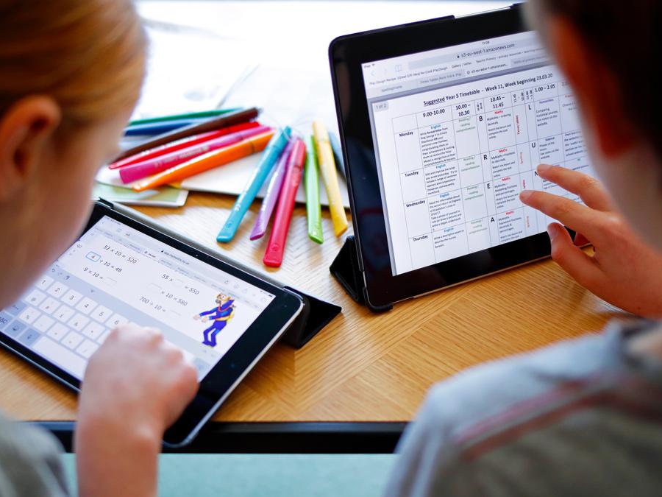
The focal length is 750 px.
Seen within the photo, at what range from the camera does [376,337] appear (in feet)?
2.26

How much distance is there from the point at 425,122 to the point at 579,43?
0.35m

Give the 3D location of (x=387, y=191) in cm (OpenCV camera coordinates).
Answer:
(5, -5, 71)

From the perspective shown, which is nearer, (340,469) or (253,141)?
(253,141)

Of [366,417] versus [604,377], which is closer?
[604,377]

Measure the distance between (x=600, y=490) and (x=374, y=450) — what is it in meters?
0.27

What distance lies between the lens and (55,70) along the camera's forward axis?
44 centimetres

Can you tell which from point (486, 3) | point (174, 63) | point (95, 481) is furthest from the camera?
point (486, 3)

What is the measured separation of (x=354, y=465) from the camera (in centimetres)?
129

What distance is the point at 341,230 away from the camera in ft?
2.61

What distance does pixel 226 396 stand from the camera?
23.9 inches

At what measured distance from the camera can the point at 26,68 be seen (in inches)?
16.8

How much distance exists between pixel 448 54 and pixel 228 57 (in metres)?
0.49

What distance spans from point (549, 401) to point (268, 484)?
965mm

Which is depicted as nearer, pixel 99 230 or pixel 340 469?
pixel 99 230

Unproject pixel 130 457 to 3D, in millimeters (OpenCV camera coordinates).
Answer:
(-150, 156, 560)

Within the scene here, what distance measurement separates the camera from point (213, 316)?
661 millimetres

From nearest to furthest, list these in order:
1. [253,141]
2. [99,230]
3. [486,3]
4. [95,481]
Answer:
[95,481]
[99,230]
[253,141]
[486,3]

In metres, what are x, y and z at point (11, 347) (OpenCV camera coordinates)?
(-0.28, 0.09, 0.65)

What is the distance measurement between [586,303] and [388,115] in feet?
0.85

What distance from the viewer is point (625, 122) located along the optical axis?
0.38 metres

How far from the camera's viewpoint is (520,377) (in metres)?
0.40

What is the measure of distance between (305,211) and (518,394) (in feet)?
1.56
